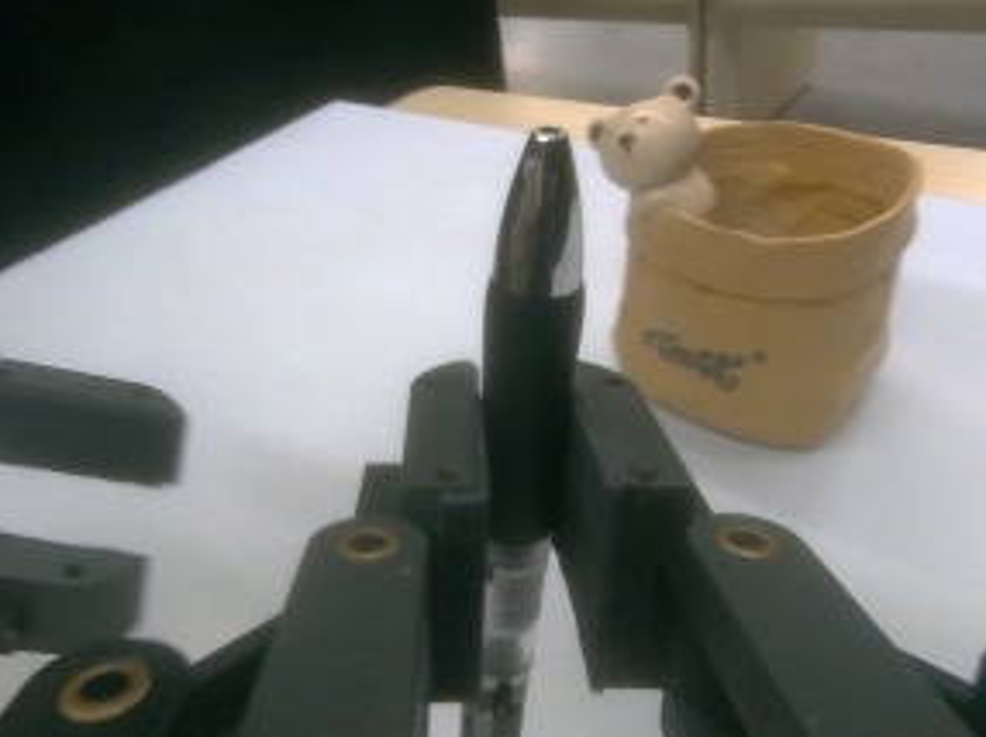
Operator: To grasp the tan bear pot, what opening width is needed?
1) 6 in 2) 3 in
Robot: 2)
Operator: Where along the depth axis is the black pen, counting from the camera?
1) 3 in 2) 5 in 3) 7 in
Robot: 1)
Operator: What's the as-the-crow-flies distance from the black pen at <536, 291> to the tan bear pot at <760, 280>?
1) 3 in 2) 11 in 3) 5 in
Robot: 3)
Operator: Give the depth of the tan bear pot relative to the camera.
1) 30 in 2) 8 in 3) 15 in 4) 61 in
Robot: 2)
